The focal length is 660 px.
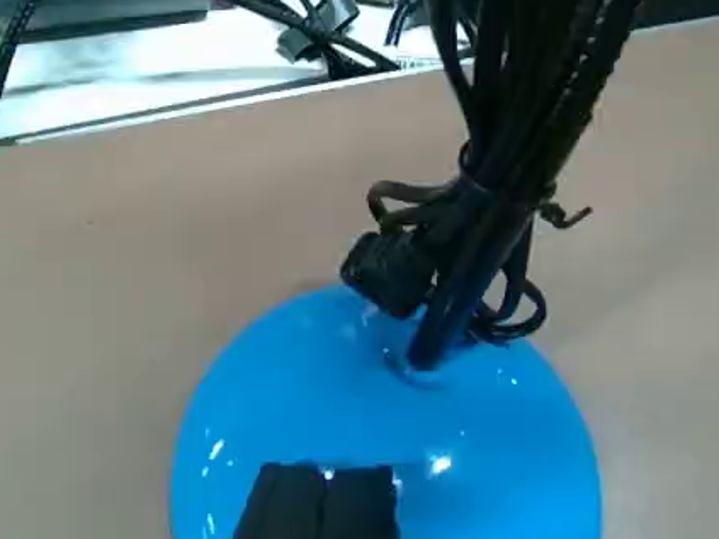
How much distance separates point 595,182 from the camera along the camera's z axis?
294mm

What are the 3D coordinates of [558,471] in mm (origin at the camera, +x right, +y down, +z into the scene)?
(66, 67, 214)

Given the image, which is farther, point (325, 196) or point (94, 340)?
point (325, 196)

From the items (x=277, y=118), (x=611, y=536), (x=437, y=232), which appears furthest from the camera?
(x=277, y=118)

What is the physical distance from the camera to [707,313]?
26.6 cm

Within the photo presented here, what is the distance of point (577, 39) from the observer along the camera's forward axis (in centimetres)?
11.1

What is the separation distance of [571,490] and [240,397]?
0.371 feet

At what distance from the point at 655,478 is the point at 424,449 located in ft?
0.280

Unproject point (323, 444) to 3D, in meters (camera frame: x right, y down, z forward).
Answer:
(-0.012, 0.057, 0.212)

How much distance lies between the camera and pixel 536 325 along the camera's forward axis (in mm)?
207

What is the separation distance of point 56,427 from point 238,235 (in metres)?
0.094

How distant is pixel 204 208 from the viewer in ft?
0.860

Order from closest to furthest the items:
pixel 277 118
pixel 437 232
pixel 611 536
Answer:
pixel 437 232
pixel 611 536
pixel 277 118

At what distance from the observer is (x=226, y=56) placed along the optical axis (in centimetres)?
31.6

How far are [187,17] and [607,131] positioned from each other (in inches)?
8.24

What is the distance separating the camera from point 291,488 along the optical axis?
131mm

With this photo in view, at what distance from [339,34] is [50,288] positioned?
0.557ft

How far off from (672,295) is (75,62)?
281 mm

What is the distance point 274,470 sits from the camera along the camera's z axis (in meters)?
0.137

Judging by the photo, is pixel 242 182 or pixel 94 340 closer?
pixel 94 340

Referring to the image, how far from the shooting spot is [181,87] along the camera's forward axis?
303mm

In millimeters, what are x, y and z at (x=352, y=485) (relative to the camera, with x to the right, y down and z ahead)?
(-1, 44, 133)

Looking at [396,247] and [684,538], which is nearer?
[396,247]
